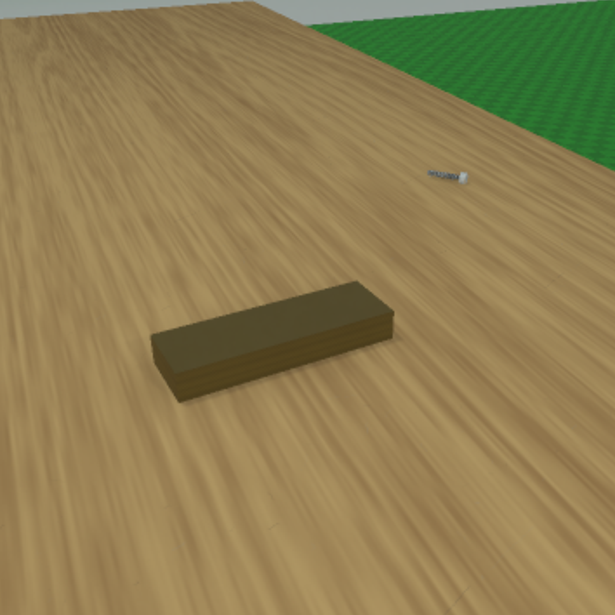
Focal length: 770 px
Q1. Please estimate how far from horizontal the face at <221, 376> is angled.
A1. 90 deg

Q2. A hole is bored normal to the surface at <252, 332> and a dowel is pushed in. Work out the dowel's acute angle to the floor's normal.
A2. 0 deg

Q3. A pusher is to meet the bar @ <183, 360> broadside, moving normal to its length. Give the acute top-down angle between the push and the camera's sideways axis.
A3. 63 deg

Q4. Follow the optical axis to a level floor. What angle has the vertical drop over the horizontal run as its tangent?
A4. 30 deg

